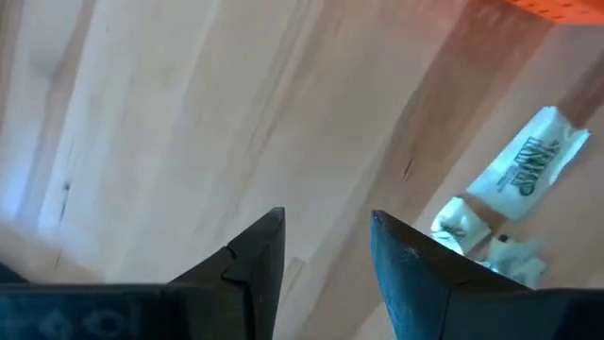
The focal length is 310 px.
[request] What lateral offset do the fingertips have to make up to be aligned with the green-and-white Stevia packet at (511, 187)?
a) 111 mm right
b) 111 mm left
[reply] a)
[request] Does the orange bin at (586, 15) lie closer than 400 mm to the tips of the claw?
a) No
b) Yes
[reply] b)
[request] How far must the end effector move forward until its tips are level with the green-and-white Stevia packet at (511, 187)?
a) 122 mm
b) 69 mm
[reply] b)
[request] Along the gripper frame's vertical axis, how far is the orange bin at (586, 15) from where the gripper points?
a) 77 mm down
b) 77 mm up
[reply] b)
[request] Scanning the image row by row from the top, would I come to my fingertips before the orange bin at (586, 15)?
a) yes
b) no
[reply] b)
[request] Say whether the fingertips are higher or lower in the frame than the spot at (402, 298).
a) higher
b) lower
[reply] a)
